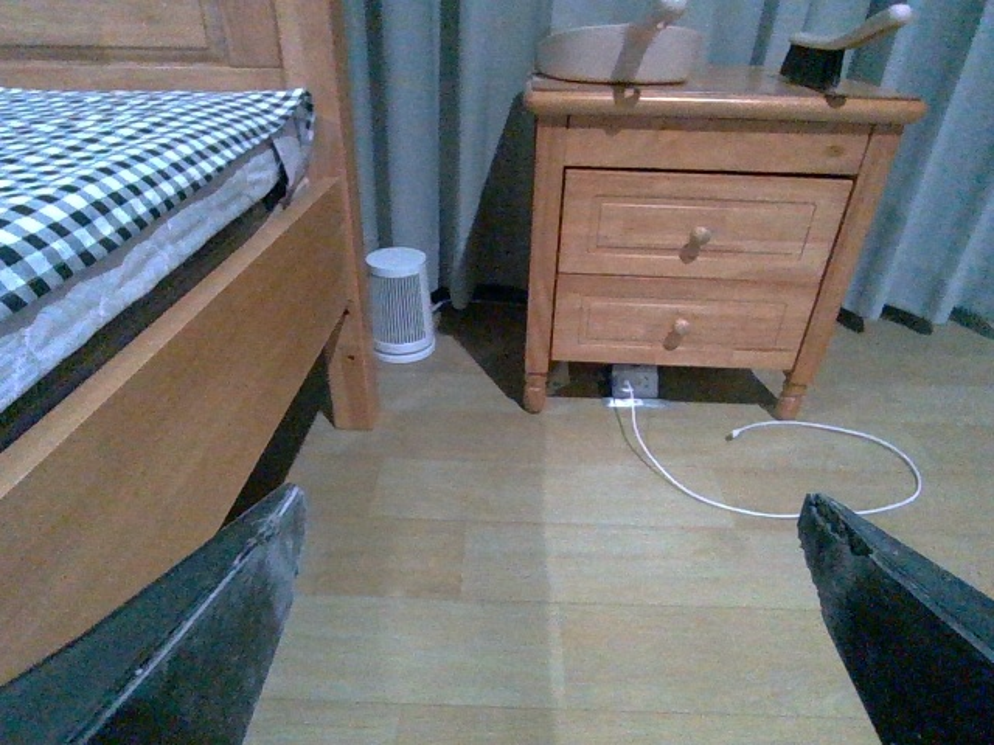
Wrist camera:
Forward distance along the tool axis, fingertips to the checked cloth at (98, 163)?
0.335 metres in the pointing direction.
